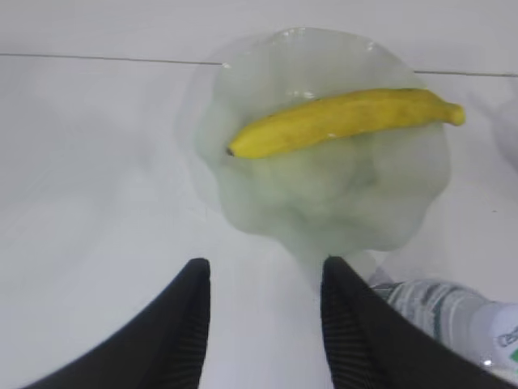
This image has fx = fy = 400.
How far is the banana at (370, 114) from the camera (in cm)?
35.0
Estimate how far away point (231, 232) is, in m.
0.368
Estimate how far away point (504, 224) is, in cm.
38.5
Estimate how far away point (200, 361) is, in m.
0.105
